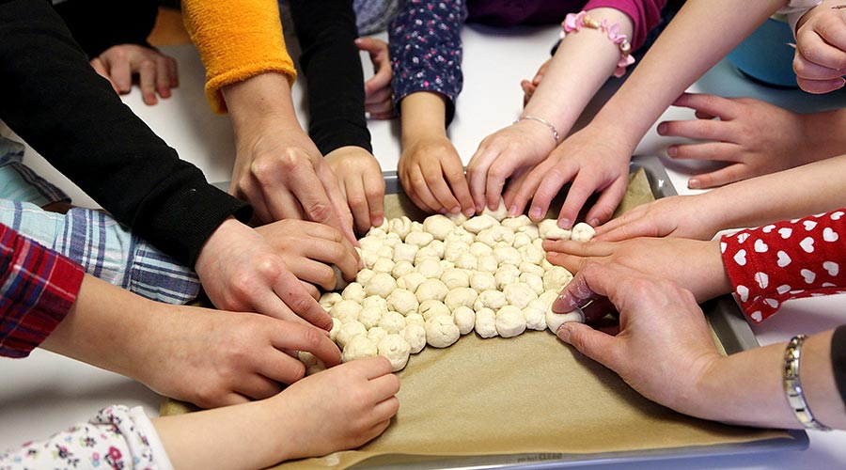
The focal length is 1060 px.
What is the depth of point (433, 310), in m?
0.723
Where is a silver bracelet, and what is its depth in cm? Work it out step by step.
Position in the image: (797, 385)
Edges: (789, 342), (807, 429)
Apparent size = √((807 − 789)² + (429 − 342)²) = 89 px
Real size ≈ 5.2 cm
Distance from the camera = focal length × real size ÷ apparent size = 1060 × 5.2 ÷ 89 = 61.9 cm
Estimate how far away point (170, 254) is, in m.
0.725
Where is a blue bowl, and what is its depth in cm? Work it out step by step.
Position in the image: (767, 54)
Edges: (764, 22), (772, 86)
Apparent size = √((772 − 764)² + (86 − 22)²) = 64 px
Real size ≈ 5.6 cm
Distance from the camera = focal length × real size ÷ apparent size = 1060 × 5.6 ÷ 64 = 92.8 cm
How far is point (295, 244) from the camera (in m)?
0.720
